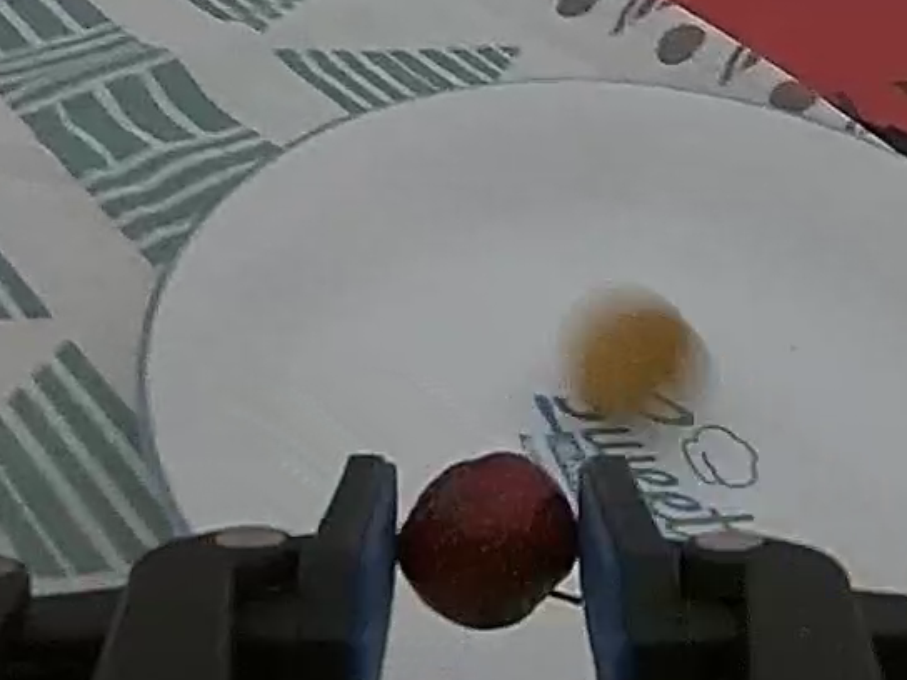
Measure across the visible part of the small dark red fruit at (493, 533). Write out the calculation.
Actual size ≈ 1.9 cm
Edge pixels: (425, 602), (550, 477)
Size in pixels = √((550 − 425)² + (602 − 477)²) = 177 px
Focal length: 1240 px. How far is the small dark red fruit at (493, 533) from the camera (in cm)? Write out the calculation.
Distance = focal length × actual size / size in pixels = 1240 × 1.9 / 177 = 13.3 cm
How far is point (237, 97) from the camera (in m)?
0.367
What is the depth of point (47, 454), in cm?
24.1
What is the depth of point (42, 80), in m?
0.362
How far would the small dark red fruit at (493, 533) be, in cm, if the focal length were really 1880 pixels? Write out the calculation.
Distance = focal length × actual size / size in pixels = 1880 × 1.9 / 177 = 20.2 cm
